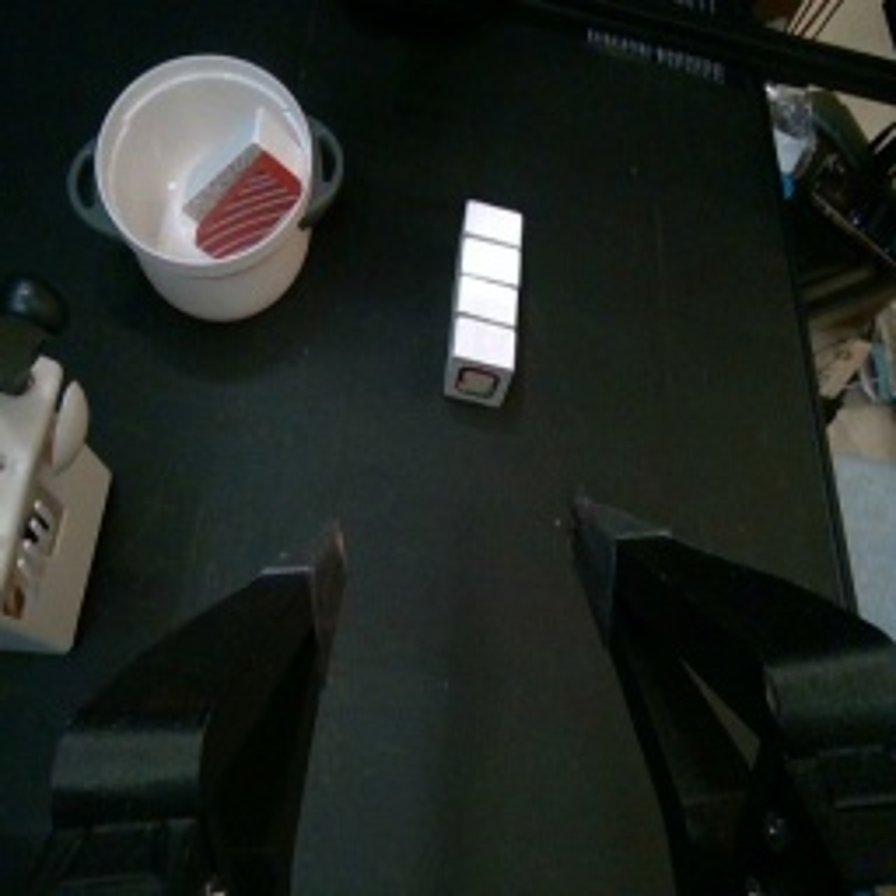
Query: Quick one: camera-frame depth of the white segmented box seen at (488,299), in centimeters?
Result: 32.4
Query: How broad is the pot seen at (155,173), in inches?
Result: 4.4
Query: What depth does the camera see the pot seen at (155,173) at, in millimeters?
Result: 324
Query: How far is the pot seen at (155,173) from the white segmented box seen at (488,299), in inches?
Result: 8.1
